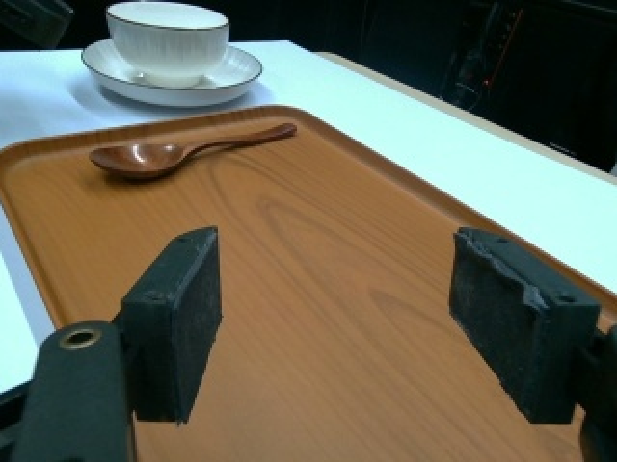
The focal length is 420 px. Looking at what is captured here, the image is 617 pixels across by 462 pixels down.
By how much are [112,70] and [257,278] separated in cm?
31.6

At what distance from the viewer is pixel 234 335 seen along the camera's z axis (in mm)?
198

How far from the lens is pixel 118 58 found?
0.44 m

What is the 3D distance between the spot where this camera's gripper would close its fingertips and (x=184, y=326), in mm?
50

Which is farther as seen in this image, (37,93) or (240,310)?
(37,93)

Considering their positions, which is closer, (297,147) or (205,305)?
(205,305)

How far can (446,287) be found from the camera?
0.25 metres

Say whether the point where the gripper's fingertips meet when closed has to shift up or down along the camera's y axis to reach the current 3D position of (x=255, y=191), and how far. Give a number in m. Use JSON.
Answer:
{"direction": "up", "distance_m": 0.035}

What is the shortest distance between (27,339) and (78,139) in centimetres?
17.7

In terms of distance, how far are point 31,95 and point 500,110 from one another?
196.9cm

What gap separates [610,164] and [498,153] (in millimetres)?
1652

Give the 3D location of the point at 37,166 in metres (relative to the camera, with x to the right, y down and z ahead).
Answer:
(-0.188, -0.045, 0.285)

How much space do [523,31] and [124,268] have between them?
2052 millimetres

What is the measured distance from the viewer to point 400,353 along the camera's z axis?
20.5 cm

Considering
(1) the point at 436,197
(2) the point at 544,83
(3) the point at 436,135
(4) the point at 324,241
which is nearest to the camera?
(4) the point at 324,241

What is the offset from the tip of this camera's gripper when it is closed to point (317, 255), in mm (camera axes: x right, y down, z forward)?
(-1, 8, 144)

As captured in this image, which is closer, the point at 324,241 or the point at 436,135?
the point at 324,241

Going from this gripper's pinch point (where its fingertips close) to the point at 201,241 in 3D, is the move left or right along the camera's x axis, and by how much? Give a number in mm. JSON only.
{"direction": "left", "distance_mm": 30}

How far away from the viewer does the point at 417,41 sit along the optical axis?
167.3 centimetres

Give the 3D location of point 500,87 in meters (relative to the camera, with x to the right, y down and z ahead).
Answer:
(0.877, -0.658, 1.926)

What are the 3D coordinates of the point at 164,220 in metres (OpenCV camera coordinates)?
(-0.090, -0.007, 0.259)

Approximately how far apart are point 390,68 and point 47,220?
5.783 ft

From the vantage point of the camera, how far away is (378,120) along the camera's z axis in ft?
1.51

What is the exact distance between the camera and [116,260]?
0.742ft

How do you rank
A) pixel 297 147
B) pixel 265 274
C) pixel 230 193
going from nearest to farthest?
1. pixel 265 274
2. pixel 230 193
3. pixel 297 147

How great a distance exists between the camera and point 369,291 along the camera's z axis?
23.8cm

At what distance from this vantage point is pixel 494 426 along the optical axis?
18.2 cm
